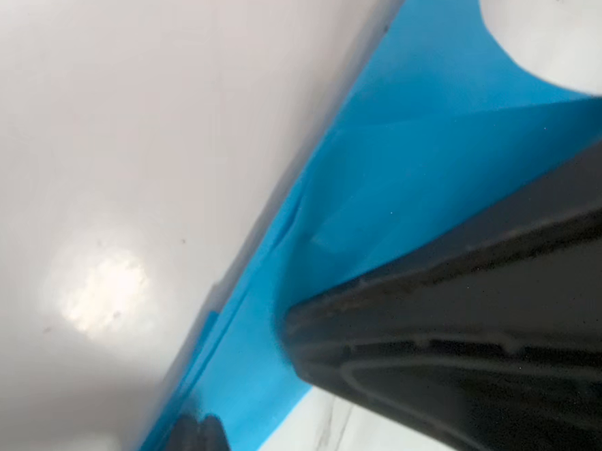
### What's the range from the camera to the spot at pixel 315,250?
roughly 114 mm

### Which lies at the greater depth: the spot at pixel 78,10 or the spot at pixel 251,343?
the spot at pixel 251,343

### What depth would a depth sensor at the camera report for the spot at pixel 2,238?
roughly 64 mm

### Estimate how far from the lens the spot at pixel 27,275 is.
roughly 68 mm

